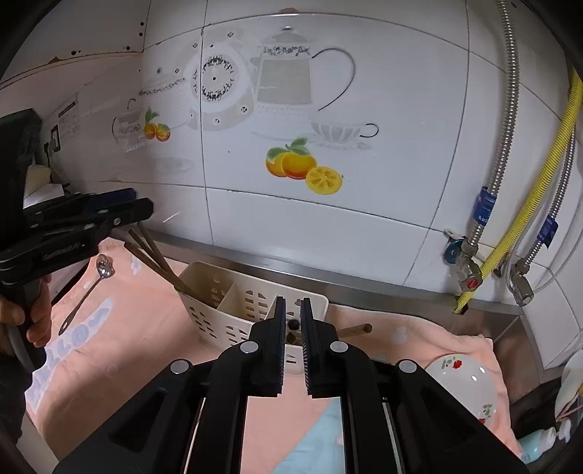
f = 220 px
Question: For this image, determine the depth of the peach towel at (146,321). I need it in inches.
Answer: Roughly 13.9in.

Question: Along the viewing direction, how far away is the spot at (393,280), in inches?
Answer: Roughly 12.7in.

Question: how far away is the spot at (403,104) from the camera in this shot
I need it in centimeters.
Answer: Roughly 18.5cm.

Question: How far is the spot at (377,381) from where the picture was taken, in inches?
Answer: Roughly 2.6in.

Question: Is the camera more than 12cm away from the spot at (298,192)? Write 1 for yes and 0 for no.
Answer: 1

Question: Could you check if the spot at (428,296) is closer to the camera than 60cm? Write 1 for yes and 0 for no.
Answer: 1

